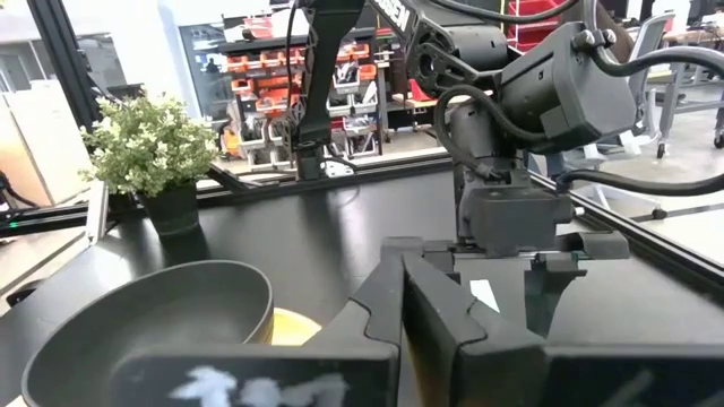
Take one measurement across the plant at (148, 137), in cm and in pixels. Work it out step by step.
True size: about 13.6 cm
Edges: (148, 96), (150, 195)
Size in the image = sqrt((150 - 148)^2 + (195 - 96)^2) = 99 px
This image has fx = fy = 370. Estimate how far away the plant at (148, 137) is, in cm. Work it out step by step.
Depth = focal length * true size / size in the image = 370 * 13.6 / 99 = 50.8 cm
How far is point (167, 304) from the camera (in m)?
0.300
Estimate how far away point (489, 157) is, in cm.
27.8
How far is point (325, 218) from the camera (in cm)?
56.5
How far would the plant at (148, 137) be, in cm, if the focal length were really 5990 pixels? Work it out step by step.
Depth = focal length * true size / size in the image = 5990 * 13.6 / 99 = 822.9 cm
